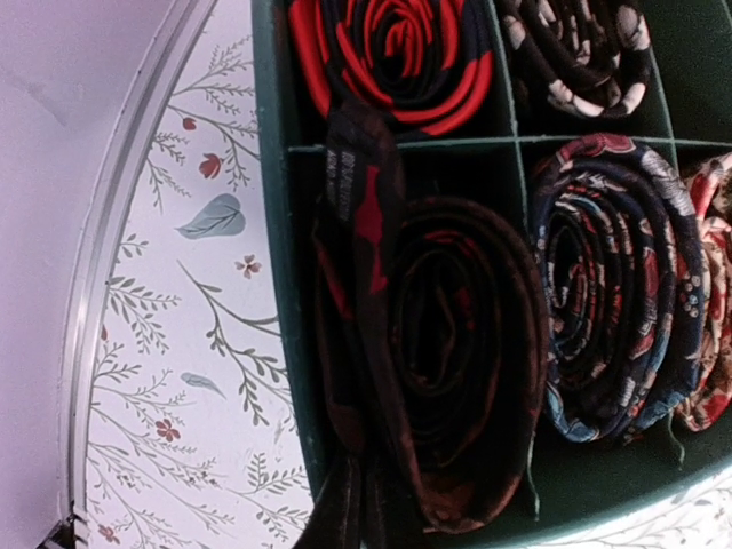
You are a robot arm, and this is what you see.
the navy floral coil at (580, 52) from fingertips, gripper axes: 8.0 centimetres right, 11.1 centimetres up and 7.5 centimetres forward
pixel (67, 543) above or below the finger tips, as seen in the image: below
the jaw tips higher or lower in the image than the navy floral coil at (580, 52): lower
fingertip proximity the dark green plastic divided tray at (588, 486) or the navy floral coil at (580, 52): the dark green plastic divided tray
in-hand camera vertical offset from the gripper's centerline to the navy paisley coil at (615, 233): 4.9 centimetres up
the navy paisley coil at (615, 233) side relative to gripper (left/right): right
